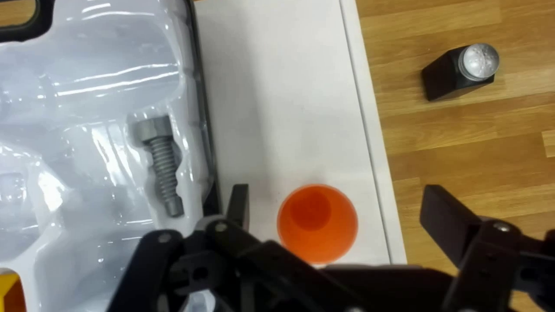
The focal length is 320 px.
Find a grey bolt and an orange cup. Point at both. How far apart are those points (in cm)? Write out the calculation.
Grey bolt: pixel (155, 134), depth ≈ 16.8 cm
Orange cup: pixel (317, 217), depth ≈ 20.5 cm
Difference in the image plane ≈ 10.3 cm
Depth difference = 20.5 − 16.8 = 3.7 cm
Straight-line distance = √(difference in the image plane² + depth difference²) = √(10.3² + 3.7²) = 10.9 cm
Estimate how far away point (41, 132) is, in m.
0.199
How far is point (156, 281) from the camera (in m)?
0.087
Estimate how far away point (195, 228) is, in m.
0.163
